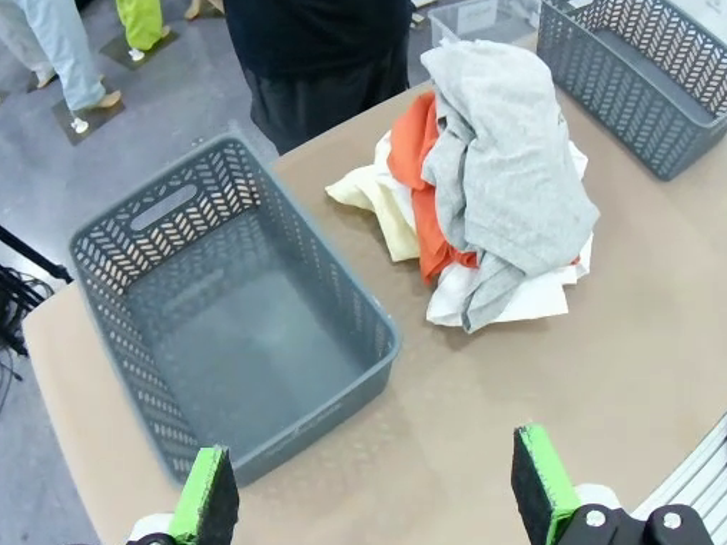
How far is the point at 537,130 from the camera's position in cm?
46.9

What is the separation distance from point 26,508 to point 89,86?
1.610 metres

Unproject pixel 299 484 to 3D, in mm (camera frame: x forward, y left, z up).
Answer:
(481, 62, -210)

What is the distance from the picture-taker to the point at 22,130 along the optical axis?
202.7cm

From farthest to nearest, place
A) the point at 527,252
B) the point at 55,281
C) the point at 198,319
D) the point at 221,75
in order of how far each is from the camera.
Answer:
the point at 221,75 → the point at 55,281 → the point at 198,319 → the point at 527,252

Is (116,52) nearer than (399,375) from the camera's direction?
No

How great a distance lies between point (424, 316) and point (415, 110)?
22.4cm

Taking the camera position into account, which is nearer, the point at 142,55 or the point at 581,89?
the point at 581,89

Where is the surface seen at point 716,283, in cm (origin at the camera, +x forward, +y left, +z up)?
(54.9, -44.7, -1.0)

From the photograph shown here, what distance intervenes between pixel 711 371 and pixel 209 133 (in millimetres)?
1812

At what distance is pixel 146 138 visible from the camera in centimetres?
189.9

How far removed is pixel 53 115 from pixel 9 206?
0.518 m

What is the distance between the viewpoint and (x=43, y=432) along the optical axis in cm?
136.7

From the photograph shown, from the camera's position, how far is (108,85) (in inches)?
82.43

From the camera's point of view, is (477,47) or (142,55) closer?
(477,47)

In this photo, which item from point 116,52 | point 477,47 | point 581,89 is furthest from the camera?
point 116,52

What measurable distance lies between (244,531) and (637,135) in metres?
0.674

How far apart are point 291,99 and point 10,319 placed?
141.1 cm

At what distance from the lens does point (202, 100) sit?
6.458 feet

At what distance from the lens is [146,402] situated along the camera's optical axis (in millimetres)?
419

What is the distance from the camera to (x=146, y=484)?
48.4 centimetres

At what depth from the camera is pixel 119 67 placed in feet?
7.031

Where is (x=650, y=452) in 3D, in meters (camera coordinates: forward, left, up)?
(0.469, -0.307, -0.188)
